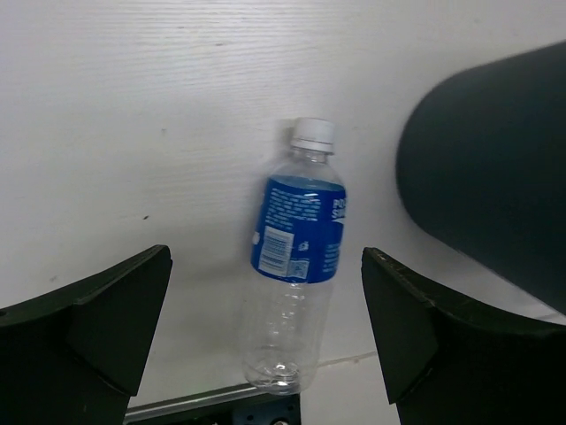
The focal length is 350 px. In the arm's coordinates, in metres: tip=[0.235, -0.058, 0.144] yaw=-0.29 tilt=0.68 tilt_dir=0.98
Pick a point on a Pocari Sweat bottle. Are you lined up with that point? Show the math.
Pocari Sweat bottle: at (297, 236)
Spot straight below the gripper: (232, 196)
Error right in the picture ≈ 0.037 m
Error up in the picture ≈ -0.018 m
Picture right, in the arm's axes = (cos(yaw), sin(yaw)) = (cos(-0.29), sin(-0.29)) = (0.958, -0.286)
Picture up, in the arm's axes = (-sin(yaw), cos(yaw)) = (0.286, 0.958)
Move = error right · picture right + error up · picture up = 0.037 · (0.958, -0.286) + (-0.018) · (0.286, 0.958) = (0.030, -0.028) m
New position = tip + move = (0.235, -0.058) + (0.030, -0.028) = (0.265, -0.086) m
Distance to move = √(0.030² + (-0.028)²) = 0.041 m
Lined up (within 0.02 m)? 0.041 ≥ 0.02, so no
